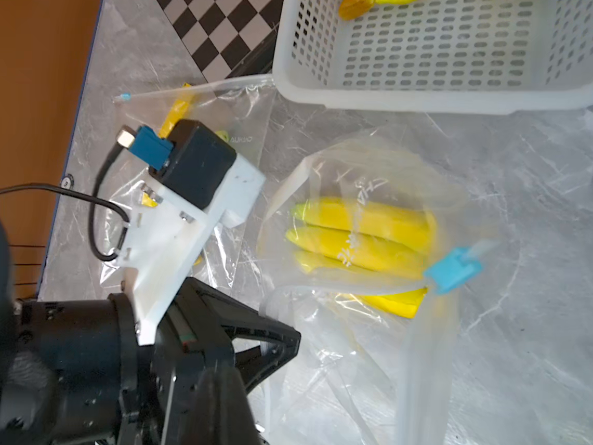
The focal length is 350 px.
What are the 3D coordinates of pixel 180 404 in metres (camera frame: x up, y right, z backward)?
(-0.065, -0.046, -0.135)

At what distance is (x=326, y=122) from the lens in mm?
449

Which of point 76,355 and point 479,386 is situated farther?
point 479,386

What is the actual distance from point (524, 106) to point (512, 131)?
0.10 metres

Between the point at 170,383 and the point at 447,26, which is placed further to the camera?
the point at 447,26

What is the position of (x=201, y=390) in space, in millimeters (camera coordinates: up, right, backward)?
(-37, -23, -85)

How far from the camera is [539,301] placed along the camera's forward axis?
0.38 meters

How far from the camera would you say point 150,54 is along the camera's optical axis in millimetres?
559

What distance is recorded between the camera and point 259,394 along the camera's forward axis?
0.42 meters

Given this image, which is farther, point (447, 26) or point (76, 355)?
point (447, 26)

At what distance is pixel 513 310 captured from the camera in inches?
15.02

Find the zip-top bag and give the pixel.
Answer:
(343, 398)

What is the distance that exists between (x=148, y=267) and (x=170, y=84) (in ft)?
1.53

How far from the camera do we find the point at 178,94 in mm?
497

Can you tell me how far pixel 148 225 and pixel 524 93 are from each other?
11.31 inches

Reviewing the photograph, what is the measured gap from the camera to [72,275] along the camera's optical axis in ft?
1.88

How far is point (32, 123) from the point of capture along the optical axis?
56.8 cm

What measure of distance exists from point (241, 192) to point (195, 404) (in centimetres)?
10.2

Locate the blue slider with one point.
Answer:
(453, 269)
